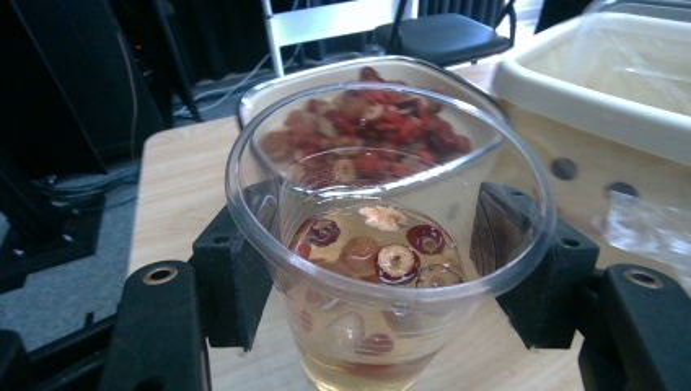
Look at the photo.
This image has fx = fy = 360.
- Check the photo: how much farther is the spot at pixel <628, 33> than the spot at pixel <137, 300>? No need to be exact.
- Around 19 centimeters deeper.
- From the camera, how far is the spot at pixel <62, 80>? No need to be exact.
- Looks like 118 centimeters.
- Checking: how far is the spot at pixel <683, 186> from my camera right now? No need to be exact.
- Close to 16 centimeters.
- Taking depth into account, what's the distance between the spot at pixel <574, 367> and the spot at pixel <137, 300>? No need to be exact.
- About 25 centimeters, straight-line.
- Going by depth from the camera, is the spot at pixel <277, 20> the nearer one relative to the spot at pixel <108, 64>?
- No
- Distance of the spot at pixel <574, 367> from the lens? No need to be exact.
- Roughly 22 centimeters from the viewpoint.
